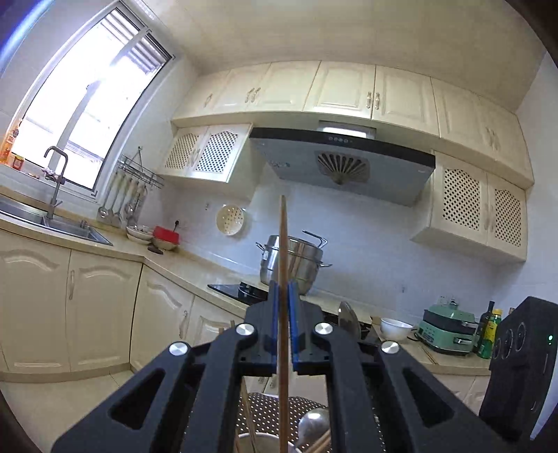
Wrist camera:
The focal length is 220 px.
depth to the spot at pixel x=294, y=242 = 0.96 m
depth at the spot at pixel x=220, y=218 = 1.50 m
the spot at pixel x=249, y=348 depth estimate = 0.08 m
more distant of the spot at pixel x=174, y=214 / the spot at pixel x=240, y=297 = the spot at pixel x=174, y=214
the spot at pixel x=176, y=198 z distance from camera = 1.74 m
